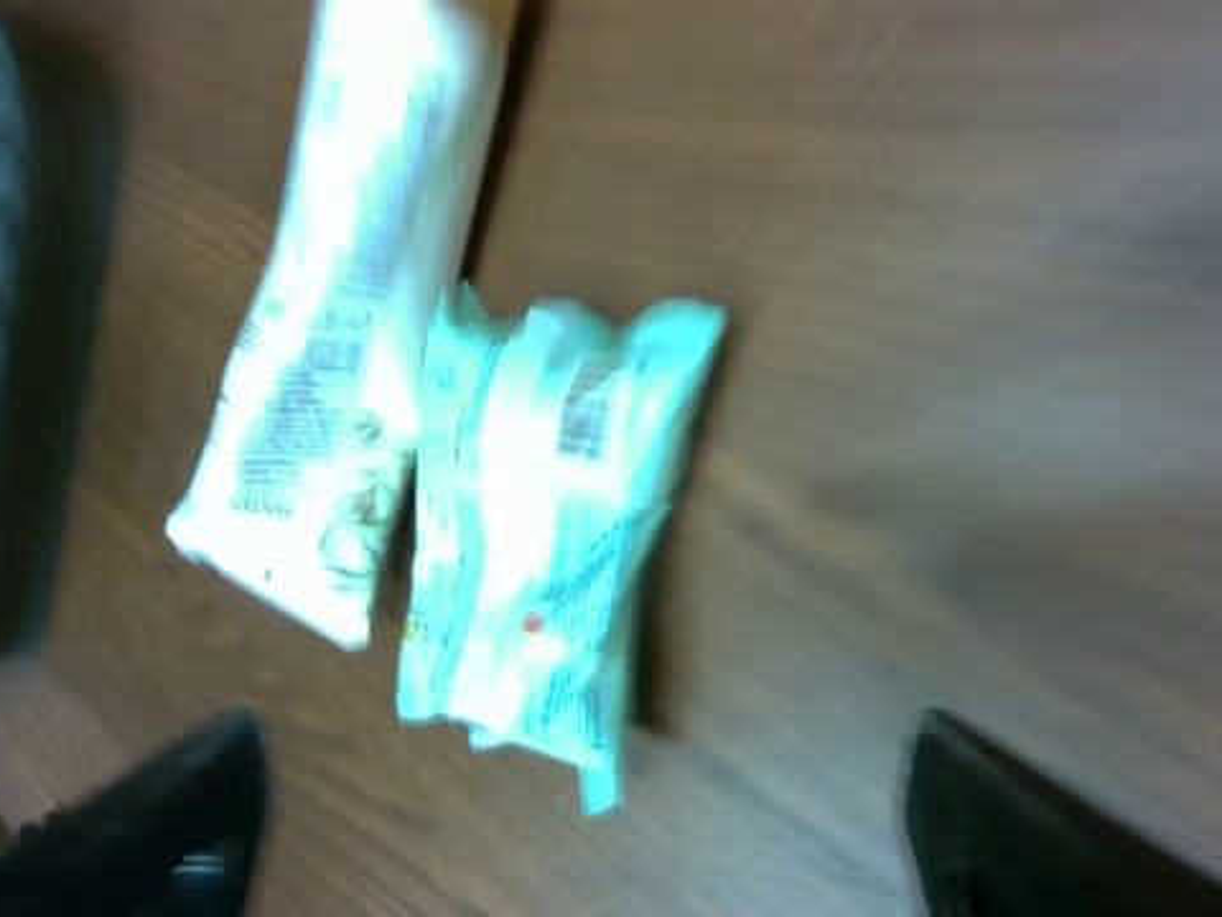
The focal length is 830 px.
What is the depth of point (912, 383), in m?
0.179
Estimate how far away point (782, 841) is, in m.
0.205
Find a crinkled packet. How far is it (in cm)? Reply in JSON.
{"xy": [558, 396], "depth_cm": 19.6}
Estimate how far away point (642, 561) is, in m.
0.222
